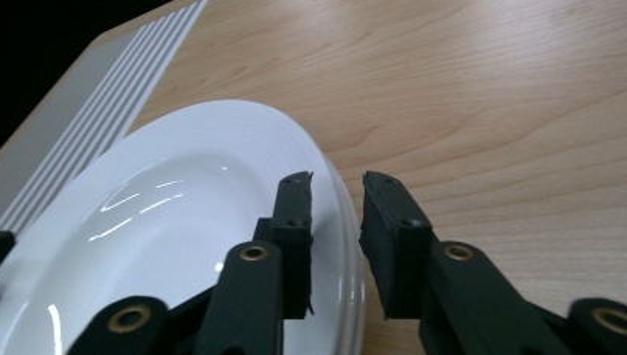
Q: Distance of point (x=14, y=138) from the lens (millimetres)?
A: 505
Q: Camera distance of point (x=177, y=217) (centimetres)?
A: 19.0
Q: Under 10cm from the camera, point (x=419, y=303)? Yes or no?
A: Yes.
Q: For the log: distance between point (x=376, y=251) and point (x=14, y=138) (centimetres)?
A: 63.5
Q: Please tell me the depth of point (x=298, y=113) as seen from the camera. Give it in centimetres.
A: 23.6
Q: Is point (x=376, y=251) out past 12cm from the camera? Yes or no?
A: No.
